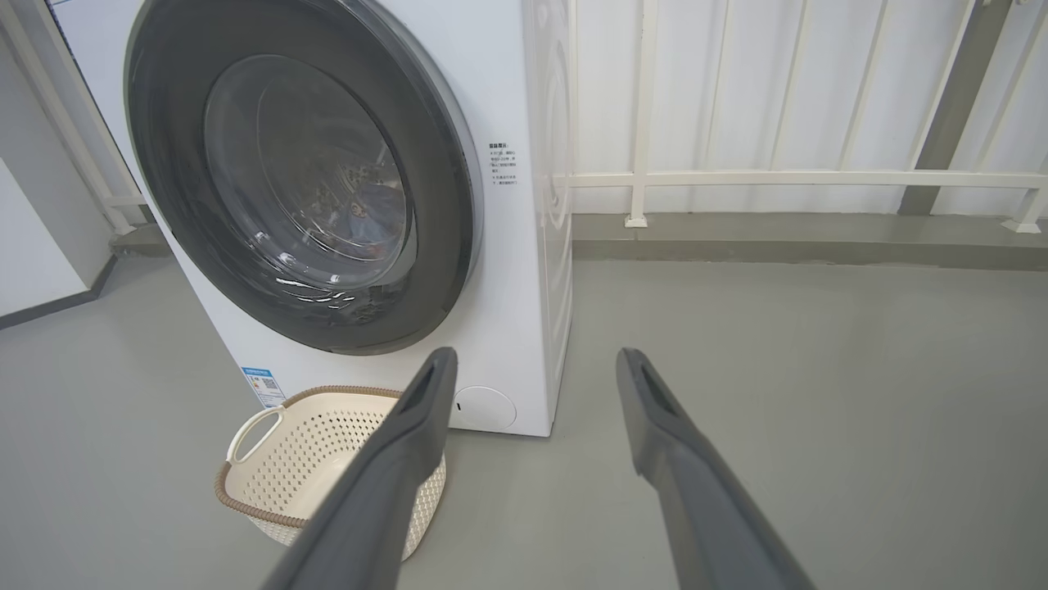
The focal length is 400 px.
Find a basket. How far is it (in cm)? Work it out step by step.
Pixel: (274, 482)
Endpoints: (245, 514), (340, 386)
Span in pixels = √((340 - 245)² + (514 - 386)²) = 159 px
Real span ≈ 20.9 cm
Depth = focal length × real span / span in pixels = 400 × 20.9 / 159 = 52.6 cm
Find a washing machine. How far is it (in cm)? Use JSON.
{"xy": [340, 129], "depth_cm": 49.1}
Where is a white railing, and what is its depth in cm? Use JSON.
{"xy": [911, 177], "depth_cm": 104.1}
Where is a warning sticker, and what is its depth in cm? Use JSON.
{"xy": [259, 378], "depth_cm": 71.4}
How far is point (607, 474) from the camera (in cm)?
59.5
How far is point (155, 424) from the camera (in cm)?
79.0
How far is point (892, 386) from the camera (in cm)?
67.7
